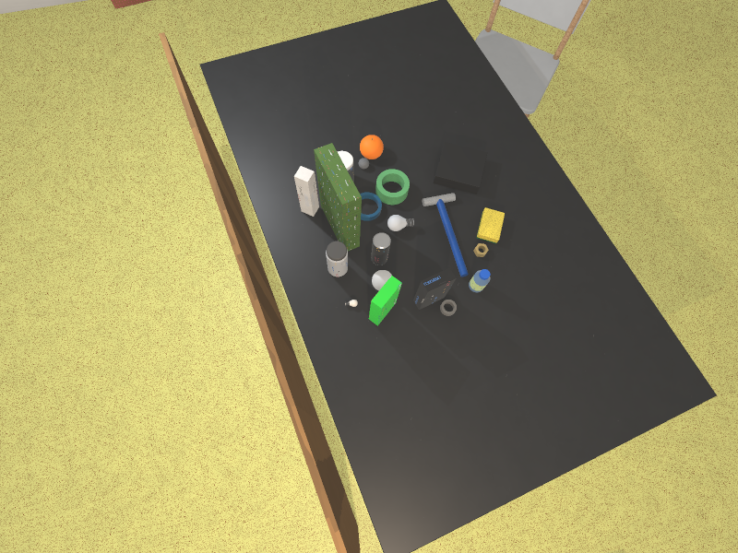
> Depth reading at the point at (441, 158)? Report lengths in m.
1.50 m
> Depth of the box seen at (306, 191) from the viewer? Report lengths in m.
1.31 m
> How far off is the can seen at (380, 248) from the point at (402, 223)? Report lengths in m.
0.18 m
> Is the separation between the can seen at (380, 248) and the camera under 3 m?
Yes
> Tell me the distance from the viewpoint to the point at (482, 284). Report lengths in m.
1.31 m
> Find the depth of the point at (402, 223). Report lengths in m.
1.40 m
